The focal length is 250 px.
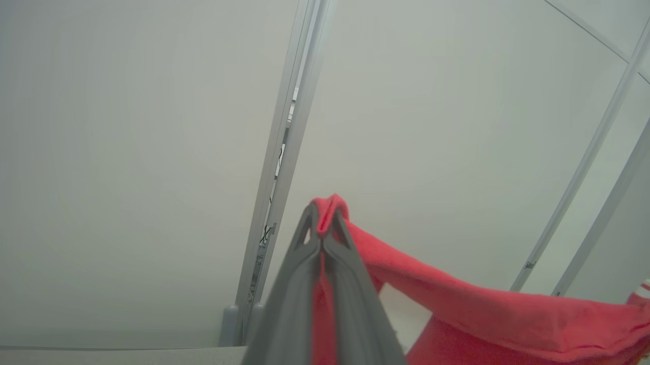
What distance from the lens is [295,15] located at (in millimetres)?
491

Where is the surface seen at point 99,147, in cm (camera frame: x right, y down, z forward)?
(-42.3, -5.7, 46.4)

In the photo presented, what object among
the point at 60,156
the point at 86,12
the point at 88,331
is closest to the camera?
the point at 86,12

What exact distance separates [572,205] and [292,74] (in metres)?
1.16

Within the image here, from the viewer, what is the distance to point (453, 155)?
71.1 centimetres

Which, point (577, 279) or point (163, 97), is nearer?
point (163, 97)

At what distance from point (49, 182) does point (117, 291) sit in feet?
0.91

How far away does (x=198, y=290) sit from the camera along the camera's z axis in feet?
2.02

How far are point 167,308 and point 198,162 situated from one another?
1.257 ft

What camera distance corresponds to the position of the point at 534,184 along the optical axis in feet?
2.78

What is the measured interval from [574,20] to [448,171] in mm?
591

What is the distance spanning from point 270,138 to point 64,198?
42.0cm

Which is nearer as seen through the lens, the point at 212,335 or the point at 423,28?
the point at 423,28

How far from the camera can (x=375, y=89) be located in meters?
0.59

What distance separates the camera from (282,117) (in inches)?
21.54

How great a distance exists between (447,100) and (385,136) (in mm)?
197

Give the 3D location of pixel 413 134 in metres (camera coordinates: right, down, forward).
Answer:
(0.235, -0.110, 0.654)

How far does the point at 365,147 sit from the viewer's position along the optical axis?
0.63 meters

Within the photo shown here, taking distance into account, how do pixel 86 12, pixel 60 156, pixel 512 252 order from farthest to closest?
pixel 512 252
pixel 60 156
pixel 86 12

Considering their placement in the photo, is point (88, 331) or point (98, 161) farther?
point (88, 331)

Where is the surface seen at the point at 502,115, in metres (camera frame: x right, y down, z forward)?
(0.523, -0.178, 0.718)

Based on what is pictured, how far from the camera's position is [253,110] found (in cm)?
52.5

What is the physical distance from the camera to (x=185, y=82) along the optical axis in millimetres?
472
